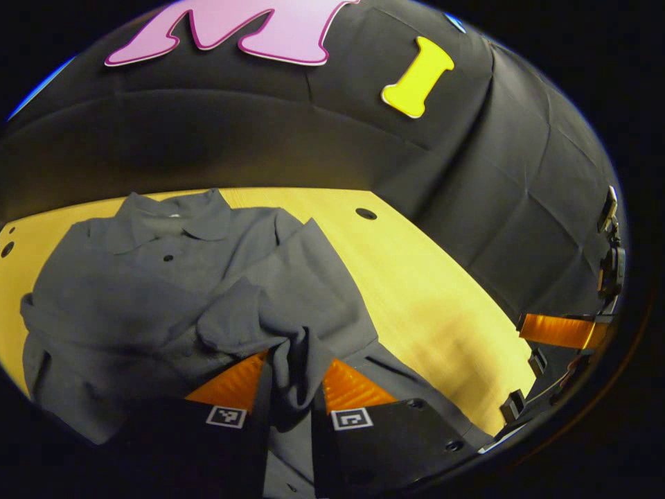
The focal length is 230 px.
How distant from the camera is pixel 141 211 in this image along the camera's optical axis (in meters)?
0.262

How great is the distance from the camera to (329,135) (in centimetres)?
41.2

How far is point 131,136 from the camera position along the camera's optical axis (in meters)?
0.198

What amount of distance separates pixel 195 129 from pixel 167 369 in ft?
1.263

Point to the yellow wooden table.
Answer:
[435,305]

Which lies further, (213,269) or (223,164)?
(223,164)

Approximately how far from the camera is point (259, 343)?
0.154m

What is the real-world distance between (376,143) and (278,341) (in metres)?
0.524

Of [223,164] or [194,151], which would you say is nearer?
[194,151]

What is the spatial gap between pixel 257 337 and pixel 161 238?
229 millimetres

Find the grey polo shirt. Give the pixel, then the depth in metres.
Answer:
(144, 291), 0.170 metres

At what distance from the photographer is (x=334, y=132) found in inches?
16.16

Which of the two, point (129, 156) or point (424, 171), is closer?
point (129, 156)

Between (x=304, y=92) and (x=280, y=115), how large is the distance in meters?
0.067

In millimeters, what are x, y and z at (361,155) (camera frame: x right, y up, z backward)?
(79, 263, -505)

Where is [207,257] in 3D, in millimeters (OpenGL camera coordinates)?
(-160, -11, -252)

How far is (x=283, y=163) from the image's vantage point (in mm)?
432

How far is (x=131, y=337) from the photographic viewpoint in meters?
0.123

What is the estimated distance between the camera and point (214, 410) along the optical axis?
0.054 m
